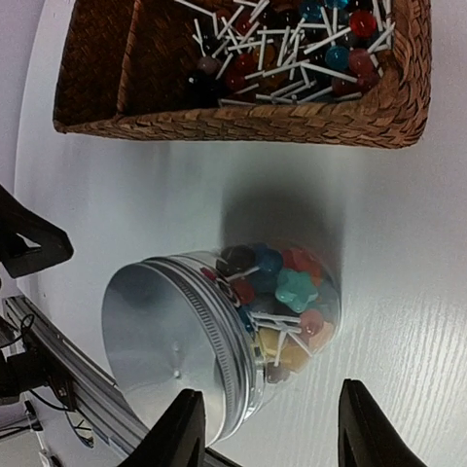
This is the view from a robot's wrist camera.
What is the depth gap between the gripper fingertips and the wicker basket at (131, 53), along the approach direction only? Give it in cm.
=> 13.3cm.
How far to the left or right of where the gripper is pointing is the lid at (166, 345)? Give it in cm.
=> Left 3.6cm.
I'd like the distance from the camera to the jar at (227, 323). Give it in cm.
=> 11.4cm.
